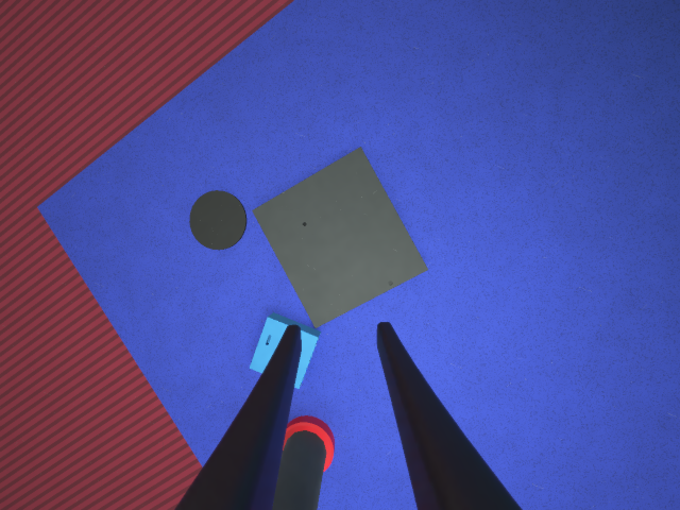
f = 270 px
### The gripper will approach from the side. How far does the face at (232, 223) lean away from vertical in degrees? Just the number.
90

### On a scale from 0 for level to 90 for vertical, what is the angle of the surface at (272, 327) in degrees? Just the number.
0

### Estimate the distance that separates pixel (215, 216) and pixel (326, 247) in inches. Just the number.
8

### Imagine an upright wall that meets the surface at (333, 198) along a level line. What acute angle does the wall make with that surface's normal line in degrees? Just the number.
0

